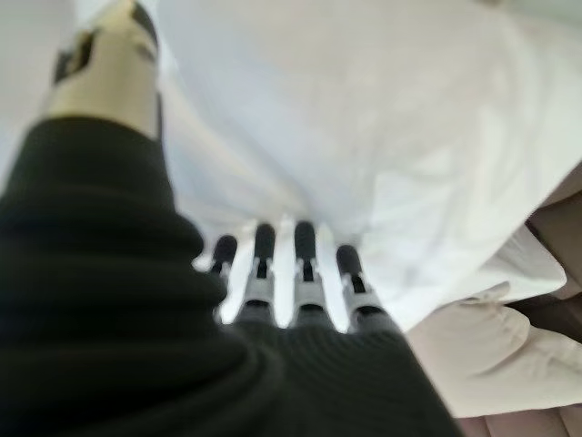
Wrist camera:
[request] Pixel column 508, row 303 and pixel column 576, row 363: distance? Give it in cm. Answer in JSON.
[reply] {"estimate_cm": 15.6}
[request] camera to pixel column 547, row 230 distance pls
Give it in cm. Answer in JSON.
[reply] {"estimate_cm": 53.9}
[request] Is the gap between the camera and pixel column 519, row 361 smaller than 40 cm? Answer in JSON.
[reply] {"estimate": false}
